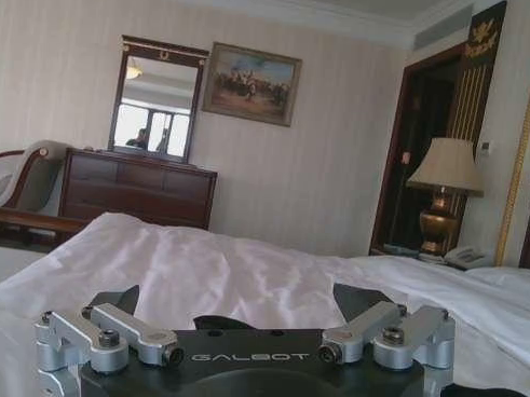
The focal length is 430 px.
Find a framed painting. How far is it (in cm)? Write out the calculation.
Position in the image: (252, 84)
Opposite edges: (207, 76), (295, 92)
Span in the image = sqrt((295 - 207)^2 + (92 - 76)^2) = 89 px
Physical span: about 78.3 cm
Depth = focal length * physical span / span in the image = 430 * 78.3 / 89 = 378.3 cm
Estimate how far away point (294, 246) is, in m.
3.880
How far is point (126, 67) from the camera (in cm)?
359.5
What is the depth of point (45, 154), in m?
2.930
